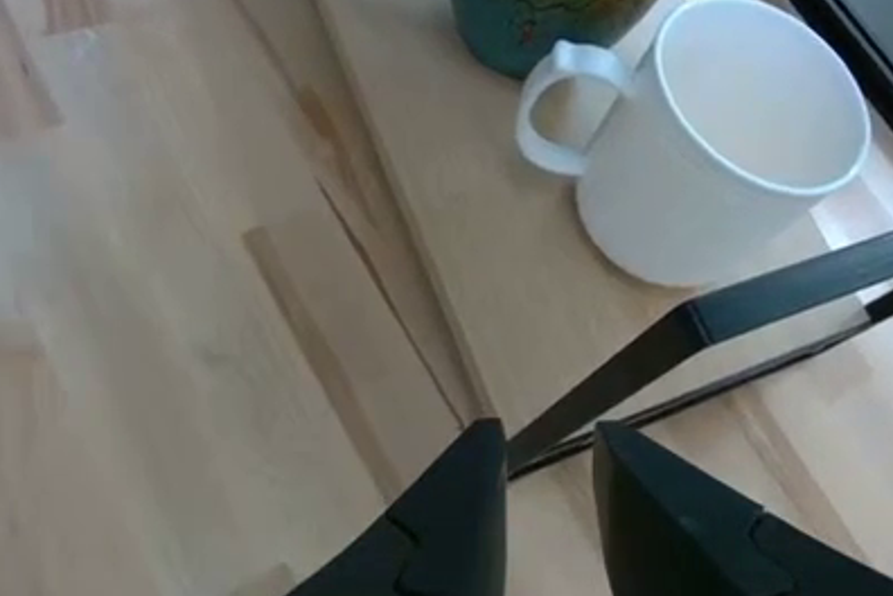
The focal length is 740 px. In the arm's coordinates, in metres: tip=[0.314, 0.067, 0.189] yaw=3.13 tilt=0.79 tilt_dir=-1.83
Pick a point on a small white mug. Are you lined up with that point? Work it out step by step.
Small white mug: pixel (734, 136)
Where the gripper would land if it went straight down: (405, 568)
Error right in the image ≈ 0.117 m
Error up in the image ≈ 0.165 m
Image right, in the arm's axes = (cos(yaw), sin(yaw)) = (cos(3.13), sin(3.13)) = (-1.000, 0.012)
Image up, in the arm's axes = (-sin(yaw), cos(yaw)) = (-0.012, -1.000)
Move = error right × image right + error up × image up = 0.117 × (-1.000, 0.012) + 0.165 × (-0.012, -1.000) = (-0.119, -0.164) m
New position = tip + move = (0.314, 0.067) + (-0.119, -0.164) = (0.195, -0.097) m
Distance to move = √((-0.119)² + (-0.164)²) = 0.203 m
Lined up (within 0.02 m)? 0.203 ≥ 0.02, so no
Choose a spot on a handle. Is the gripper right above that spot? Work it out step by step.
Handle: pixel (573, 59)
Where the gripper would land if it went straight down: (405, 568)
Error right in the image ≈ 0.036 m
Error up in the image ≈ 0.158 m
Image right, in the arm's axes = (cos(yaw), sin(yaw)) = (cos(3.13), sin(3.13)) = (-1.000, 0.012)
Image up, in the arm's axes = (-sin(yaw), cos(yaw)) = (-0.012, -1.000)
Move = error right × image right + error up × image up = 0.036 × (-1.000, 0.012) + 0.158 × (-0.012, -1.000) = (-0.038, -0.158) m
New position = tip + move = (0.314, 0.067) + (-0.038, -0.158) = (0.276, -0.091) m
Distance to move = √((-0.038)² + (-0.158)²) = 0.163 m
Lined up (within 0.02 m)? 0.163 ≥ 0.02, so no
